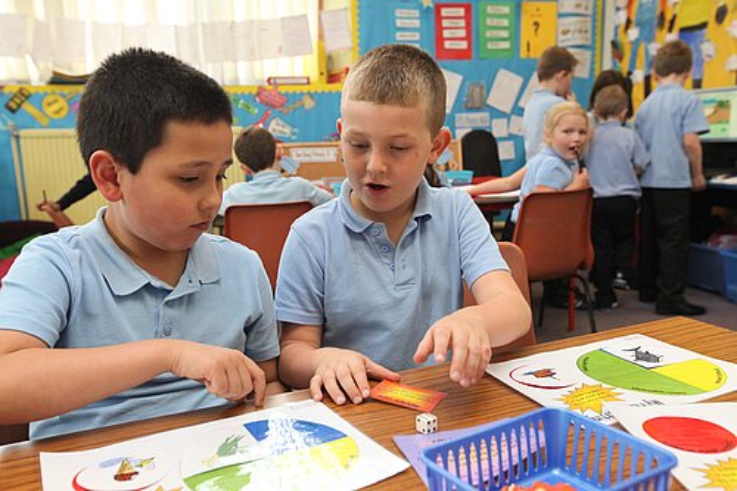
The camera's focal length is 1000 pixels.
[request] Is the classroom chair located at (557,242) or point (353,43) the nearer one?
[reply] The classroom chair located at (557,242) is in front.
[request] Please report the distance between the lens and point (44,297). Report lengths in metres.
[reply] It's 1.656 m away.
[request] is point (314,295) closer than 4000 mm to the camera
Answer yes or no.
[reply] Yes.
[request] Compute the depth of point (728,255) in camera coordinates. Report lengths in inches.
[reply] Approximately 193.4 in.
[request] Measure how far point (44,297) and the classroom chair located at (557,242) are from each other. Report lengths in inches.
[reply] Close to 100.1 in.
